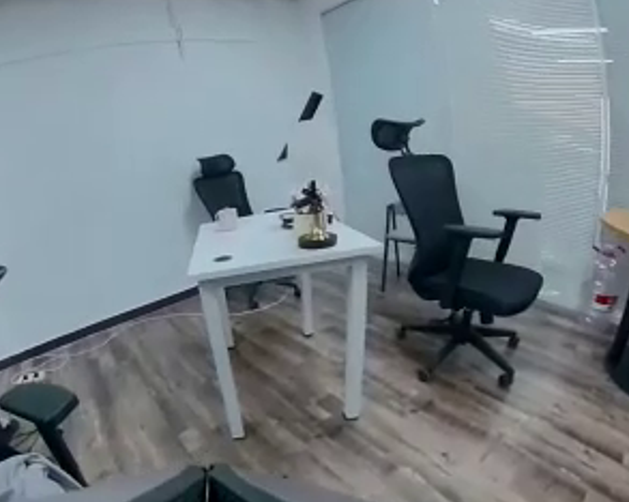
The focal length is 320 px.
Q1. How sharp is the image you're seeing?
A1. Somewhat soft and blurry

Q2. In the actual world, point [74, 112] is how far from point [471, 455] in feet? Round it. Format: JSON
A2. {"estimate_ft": 10}

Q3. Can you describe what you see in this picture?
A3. A white table with a few small items on it stands on a wood-look floor in an office-like room, with black swivel chairs around it and a glass partition with blinds on the right.

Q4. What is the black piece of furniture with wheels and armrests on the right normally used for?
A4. It is normally used for sitting on, such as when working at a desk.

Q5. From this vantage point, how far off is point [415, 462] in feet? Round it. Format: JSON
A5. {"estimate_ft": 4}

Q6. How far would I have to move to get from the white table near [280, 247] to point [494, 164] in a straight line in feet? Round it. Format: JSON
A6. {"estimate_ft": 7}

